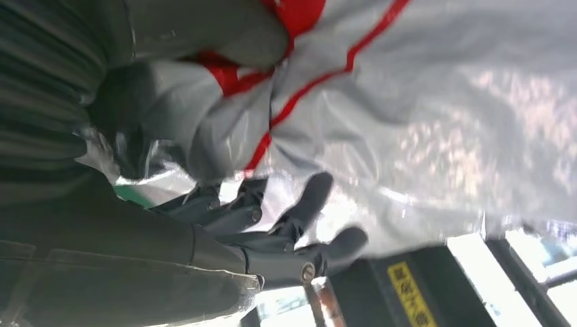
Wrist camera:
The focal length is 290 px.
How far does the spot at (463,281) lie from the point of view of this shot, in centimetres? 31 centimetres.
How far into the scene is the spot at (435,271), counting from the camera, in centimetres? 32 centimetres.
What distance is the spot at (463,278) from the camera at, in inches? 12 inches.
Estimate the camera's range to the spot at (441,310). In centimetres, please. 30 centimetres.
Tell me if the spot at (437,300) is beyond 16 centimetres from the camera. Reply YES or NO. YES.
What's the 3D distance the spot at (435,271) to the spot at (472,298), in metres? 0.04 metres.
